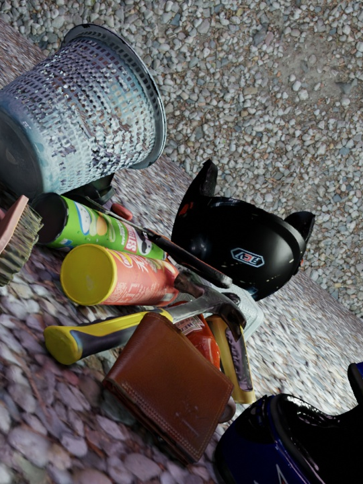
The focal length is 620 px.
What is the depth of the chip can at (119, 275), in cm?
79.6
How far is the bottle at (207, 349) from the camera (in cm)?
76.0
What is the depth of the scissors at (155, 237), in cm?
84.0
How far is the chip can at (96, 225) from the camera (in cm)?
86.4
